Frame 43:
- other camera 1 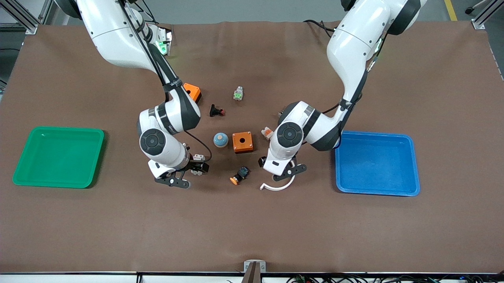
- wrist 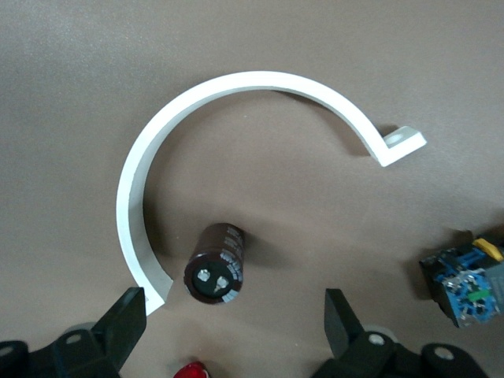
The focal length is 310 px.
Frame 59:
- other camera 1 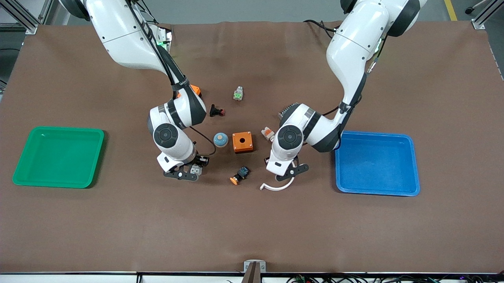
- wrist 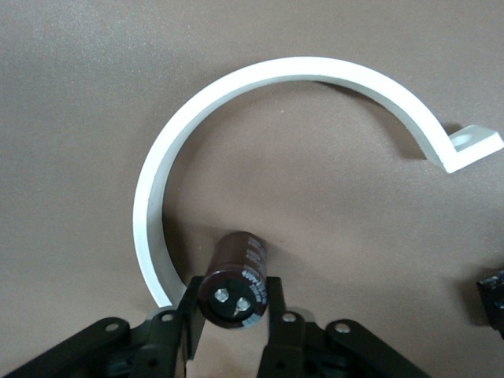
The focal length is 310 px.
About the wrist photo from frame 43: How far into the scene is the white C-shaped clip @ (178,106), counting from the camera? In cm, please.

Along the camera's viewing axis, the white C-shaped clip @ (178,106) is 15.3 cm out.

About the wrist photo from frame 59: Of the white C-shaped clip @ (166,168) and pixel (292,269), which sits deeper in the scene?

Of the white C-shaped clip @ (166,168) and pixel (292,269), the one sitting further away is pixel (292,269).

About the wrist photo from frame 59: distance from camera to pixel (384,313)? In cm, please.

The depth of pixel (384,313) is 17.8 cm.

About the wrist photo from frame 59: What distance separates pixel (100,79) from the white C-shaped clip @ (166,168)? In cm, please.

The 3D distance between pixel (100,79) and the white C-shaped clip @ (166,168) comes to 5.9 cm.

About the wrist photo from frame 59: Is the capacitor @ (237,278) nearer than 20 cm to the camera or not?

Yes

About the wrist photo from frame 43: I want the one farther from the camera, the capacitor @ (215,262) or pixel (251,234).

Comparing pixel (251,234) and the capacitor @ (215,262), the more distant object is pixel (251,234).

